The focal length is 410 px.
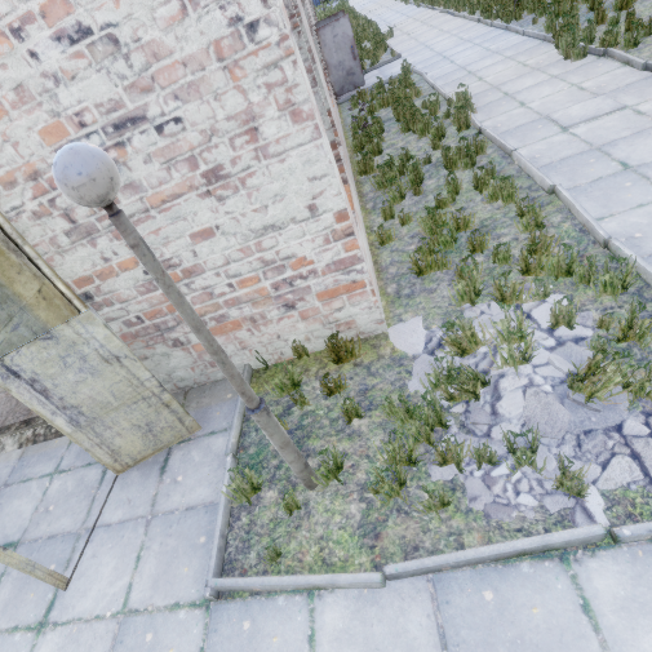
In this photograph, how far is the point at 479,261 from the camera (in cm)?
599

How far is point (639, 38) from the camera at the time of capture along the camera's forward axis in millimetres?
9513

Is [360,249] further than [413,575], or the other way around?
[360,249]

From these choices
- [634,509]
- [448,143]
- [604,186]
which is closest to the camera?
[634,509]

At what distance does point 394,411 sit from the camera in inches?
169

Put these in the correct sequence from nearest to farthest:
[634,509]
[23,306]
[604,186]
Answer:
[634,509], [23,306], [604,186]

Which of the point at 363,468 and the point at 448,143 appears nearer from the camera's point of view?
the point at 363,468

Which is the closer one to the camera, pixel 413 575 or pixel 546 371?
pixel 413 575

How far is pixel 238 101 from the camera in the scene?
12.6ft

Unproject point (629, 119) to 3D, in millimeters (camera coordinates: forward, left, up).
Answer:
(7468, -5104, 3450)

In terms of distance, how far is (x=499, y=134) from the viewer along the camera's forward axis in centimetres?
886

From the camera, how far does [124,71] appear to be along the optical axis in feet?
12.0

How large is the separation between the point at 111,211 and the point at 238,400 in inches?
134

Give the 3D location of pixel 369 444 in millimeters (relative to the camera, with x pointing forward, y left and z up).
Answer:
(4304, -457, -1266)

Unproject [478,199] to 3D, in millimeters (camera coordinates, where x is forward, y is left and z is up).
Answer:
(7256, -2553, 2103)

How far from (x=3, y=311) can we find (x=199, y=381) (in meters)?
2.55

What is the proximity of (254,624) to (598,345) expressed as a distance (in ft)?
13.5

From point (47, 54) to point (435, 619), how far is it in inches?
217

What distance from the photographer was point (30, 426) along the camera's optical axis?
6645 millimetres

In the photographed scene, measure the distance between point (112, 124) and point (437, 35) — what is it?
18.6 meters

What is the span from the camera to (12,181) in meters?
4.17

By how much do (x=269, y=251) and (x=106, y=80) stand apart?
2.10 metres

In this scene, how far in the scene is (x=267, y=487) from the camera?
4322 millimetres
